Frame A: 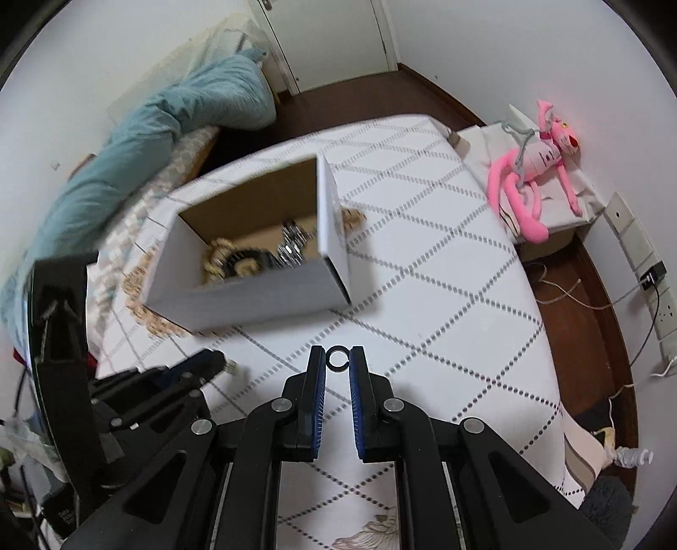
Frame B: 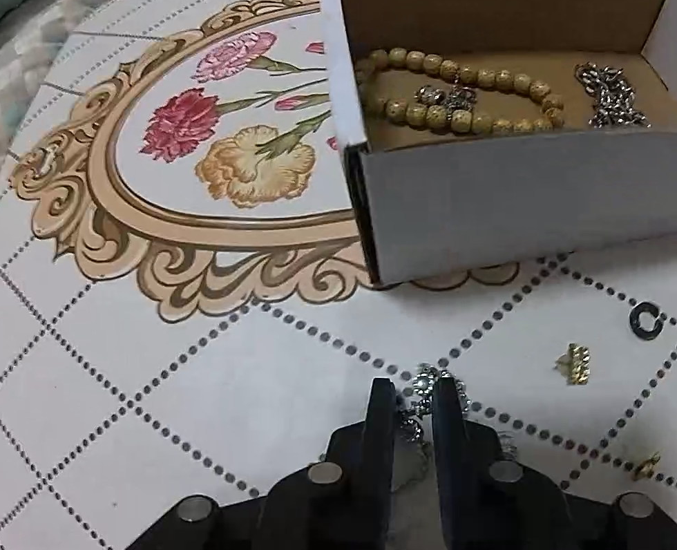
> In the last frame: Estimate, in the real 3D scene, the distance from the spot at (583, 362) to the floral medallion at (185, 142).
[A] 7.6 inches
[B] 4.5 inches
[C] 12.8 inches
A
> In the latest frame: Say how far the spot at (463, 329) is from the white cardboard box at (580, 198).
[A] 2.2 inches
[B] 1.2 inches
A
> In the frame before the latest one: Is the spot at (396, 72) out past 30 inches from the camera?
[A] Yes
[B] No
A
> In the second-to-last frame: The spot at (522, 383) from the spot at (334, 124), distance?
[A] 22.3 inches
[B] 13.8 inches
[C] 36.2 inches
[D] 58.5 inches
D
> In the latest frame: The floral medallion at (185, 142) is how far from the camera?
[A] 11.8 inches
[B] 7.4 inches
B
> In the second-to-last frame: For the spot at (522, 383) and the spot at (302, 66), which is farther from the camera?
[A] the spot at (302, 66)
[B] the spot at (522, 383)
A
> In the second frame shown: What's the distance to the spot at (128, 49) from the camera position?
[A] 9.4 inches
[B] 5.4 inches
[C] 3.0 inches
A
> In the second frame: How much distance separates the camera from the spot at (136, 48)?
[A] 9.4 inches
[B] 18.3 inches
A
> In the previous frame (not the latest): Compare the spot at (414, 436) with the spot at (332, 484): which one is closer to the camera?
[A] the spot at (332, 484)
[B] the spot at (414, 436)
B
